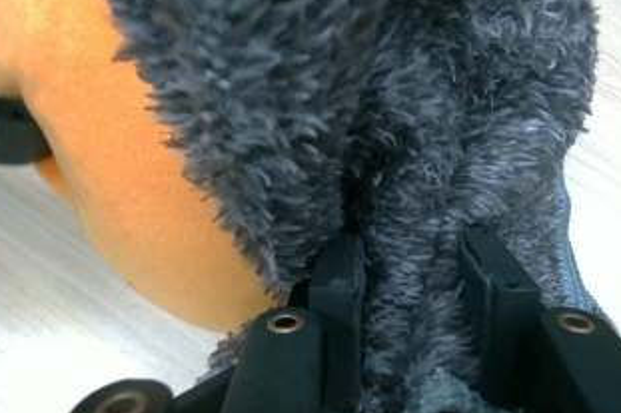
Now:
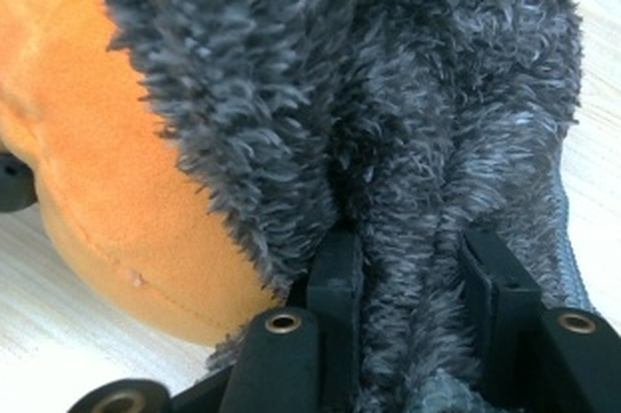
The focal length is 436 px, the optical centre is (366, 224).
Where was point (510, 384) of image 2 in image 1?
on the gripper
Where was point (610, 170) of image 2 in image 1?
out of view
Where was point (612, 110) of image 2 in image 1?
out of view
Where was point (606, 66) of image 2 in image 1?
out of view
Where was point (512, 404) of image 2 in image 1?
on the gripper
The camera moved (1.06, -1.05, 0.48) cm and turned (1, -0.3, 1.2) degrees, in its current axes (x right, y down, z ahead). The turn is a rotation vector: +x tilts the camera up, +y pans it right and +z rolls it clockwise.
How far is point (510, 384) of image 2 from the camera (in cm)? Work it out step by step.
Match in image 1: it moves with the camera, so can't triangulate
Estimated depth: about 7.7 cm
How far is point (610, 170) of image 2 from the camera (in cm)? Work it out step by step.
Match in image 1: out of view, so can't triangulate
Estimated depth: about 21.3 cm
